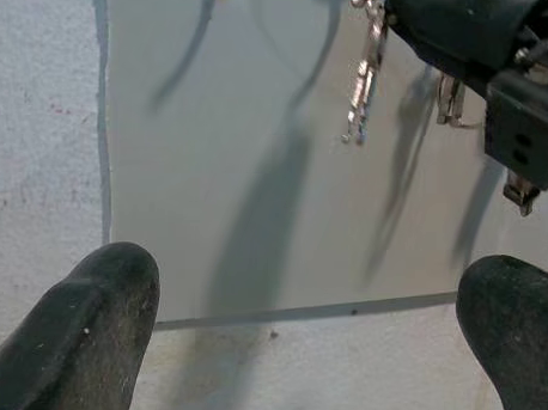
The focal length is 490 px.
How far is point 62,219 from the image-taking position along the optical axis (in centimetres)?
22.4

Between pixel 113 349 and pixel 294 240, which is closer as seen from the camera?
pixel 113 349

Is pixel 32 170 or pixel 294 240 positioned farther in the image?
pixel 294 240

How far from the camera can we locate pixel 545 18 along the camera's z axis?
154 mm

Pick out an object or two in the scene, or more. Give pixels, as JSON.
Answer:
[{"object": "keys", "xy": [365, 77]}]

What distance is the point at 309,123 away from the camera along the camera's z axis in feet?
0.822

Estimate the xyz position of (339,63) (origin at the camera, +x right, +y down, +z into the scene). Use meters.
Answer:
(0.032, -0.070, 0.246)

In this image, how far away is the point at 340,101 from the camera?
0.828 ft

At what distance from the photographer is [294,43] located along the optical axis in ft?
0.774

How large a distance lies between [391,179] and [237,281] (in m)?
0.103

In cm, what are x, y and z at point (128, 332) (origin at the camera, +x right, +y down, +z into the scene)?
(-2.5, 2.2, 8.3)

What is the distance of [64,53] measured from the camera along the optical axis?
0.675 feet

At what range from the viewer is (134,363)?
0.289ft

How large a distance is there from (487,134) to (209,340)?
0.180 m

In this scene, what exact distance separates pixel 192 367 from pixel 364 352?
0.111m

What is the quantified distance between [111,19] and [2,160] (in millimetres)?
76

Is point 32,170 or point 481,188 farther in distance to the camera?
point 481,188

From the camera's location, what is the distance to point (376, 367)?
31.7cm
